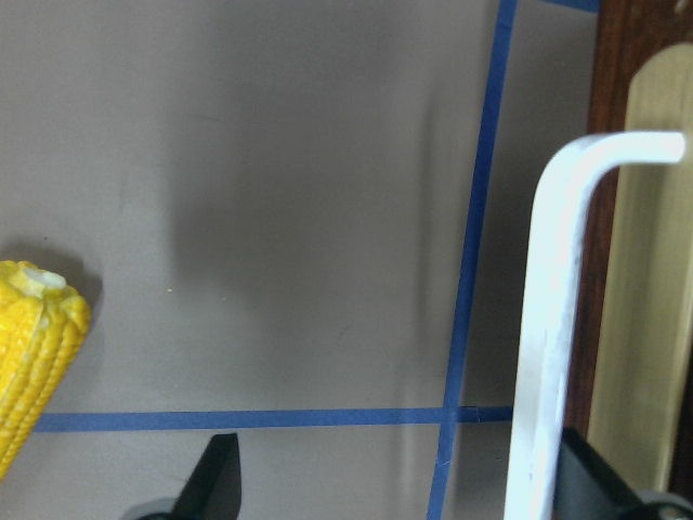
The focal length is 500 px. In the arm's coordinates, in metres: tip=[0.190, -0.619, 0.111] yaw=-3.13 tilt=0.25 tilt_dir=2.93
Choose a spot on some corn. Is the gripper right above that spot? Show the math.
Corn: at (44, 314)
Where the gripper would land: (320, 334)
Gap right in the image: about -0.118 m
Gap up in the image: about 0.033 m
Image right, in the arm's axes = (cos(yaw), sin(yaw)) = (cos(-3.13), sin(-3.13)) = (-1.000, -0.012)
Image up, in the arm's axes = (-sin(yaw), cos(yaw)) = (0.012, -1.000)
Move = gap right * image right + gap up * image up = -0.118 * (-1.000, -0.012) + 0.033 * (0.012, -1.000) = (0.118, -0.032) m
Goal = tip + move = (0.190, -0.619) + (0.118, -0.032) = (0.308, -0.651) m
Distance to move = sqrt(0.118^2 + (-0.032)^2) = 0.122 m
Lined up (within 0.02 m)? 0.122 >= 0.02, so no
